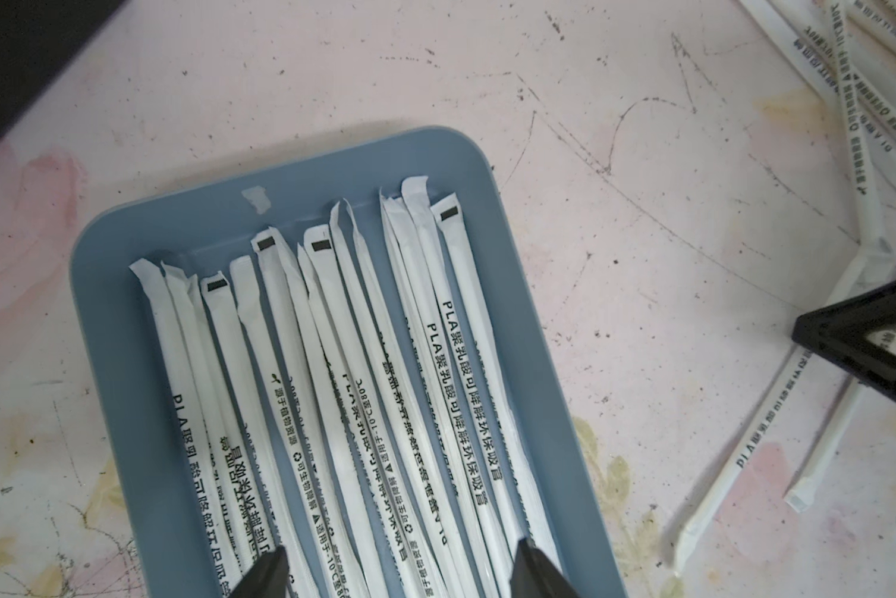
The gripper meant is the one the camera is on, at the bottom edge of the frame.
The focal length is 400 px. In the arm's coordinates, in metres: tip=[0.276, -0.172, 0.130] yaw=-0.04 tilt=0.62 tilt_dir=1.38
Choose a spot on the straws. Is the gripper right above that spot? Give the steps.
Straws: at (351, 402)
Going straight down, the gripper lands at: (381, 491)
Error right in the picture ≈ -0.015 m
Error up in the picture ≈ 0.040 m
Picture right, in the arm's axes = (cos(yaw), sin(yaw)) = (cos(-0.04), sin(-0.04)) = (0.999, -0.040)
Picture up, in the arm's axes = (-sin(yaw), cos(yaw)) = (0.040, 0.999)
Move = error right * picture right + error up * picture up = -0.015 * (0.999, -0.040) + 0.040 * (0.040, 0.999) = (-0.013, 0.041) m
Target = tip + move = (0.276, -0.172) + (-0.013, 0.041) = (0.263, -0.131) m
Length of the move = sqrt((-0.013)^2 + 0.041^2) = 0.043 m
Lined up (within 0.02 m)? 0.043 >= 0.02, so no
